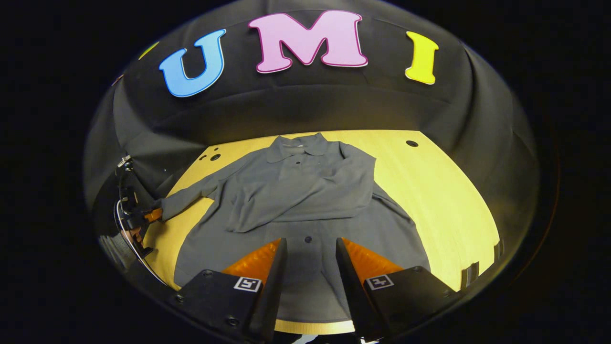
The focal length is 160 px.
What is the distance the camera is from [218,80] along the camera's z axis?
0.379m

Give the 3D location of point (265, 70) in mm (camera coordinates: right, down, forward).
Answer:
(-134, -393, 380)

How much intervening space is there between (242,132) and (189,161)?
35.9cm

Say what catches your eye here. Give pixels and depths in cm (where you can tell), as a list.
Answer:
- stretched-out sleeve (185, 198): 38.9 cm
- shirt (305, 190): 37.5 cm
- table (444, 190)

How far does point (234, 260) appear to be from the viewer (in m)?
0.244

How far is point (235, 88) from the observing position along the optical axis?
427mm

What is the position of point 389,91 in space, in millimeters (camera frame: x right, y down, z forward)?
(317, -367, 436)

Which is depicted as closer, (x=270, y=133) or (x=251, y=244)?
(x=251, y=244)

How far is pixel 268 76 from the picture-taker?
0.402m

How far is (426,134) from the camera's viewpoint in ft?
1.924

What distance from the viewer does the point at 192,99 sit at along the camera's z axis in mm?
414

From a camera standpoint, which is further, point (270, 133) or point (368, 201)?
point (270, 133)

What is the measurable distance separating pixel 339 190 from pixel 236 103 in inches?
20.35

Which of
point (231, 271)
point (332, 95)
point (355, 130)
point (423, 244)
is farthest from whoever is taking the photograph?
point (355, 130)

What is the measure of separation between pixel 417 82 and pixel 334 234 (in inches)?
26.49

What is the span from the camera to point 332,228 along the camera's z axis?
29.1cm

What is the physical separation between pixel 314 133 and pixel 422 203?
51.5cm

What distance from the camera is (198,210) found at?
37.6 cm
